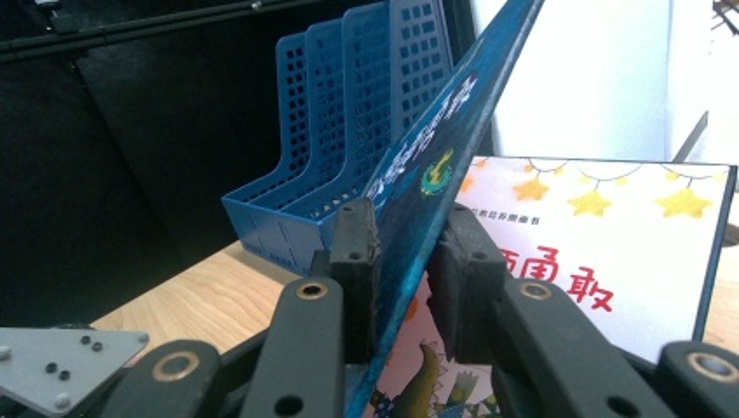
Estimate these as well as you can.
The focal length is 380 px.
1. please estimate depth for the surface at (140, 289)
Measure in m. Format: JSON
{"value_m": 1.174}
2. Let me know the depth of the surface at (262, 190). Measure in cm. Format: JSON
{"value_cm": 58.7}
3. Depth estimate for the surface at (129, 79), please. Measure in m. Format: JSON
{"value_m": 1.097}
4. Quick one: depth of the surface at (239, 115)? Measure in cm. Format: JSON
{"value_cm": 132.3}
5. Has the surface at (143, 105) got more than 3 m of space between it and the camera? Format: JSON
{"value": false}
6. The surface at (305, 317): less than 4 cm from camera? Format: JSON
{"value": false}
